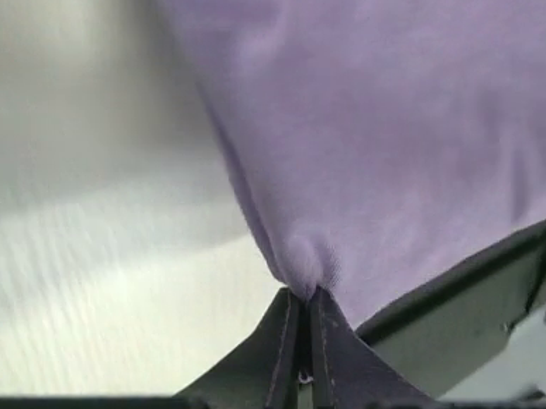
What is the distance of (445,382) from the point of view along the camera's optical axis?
16.80 inches

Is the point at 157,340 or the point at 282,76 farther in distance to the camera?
the point at 157,340

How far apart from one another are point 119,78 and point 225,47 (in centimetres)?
2.9

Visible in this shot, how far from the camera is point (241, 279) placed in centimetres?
21.4

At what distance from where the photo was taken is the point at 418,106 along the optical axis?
0.205 m

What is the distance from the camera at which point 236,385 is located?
0.082 meters

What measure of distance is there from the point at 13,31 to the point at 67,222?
0.173 feet

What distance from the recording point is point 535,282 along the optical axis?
16.90 inches

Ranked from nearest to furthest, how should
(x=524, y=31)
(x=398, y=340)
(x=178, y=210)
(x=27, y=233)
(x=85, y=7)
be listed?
(x=85, y=7) < (x=27, y=233) < (x=178, y=210) < (x=524, y=31) < (x=398, y=340)

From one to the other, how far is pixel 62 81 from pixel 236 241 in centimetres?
8.6

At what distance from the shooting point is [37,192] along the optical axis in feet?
0.478

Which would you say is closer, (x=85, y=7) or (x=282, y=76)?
(x=85, y=7)

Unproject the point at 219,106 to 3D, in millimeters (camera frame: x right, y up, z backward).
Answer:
(-15, 27, -160)

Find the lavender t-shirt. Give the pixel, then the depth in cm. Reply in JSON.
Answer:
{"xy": [421, 72], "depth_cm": 20.0}

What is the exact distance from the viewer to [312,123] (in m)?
0.179

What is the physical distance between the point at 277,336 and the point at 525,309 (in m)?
0.410

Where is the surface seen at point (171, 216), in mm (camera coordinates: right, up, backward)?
(-32, -4, -176)

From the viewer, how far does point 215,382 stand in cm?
8.4
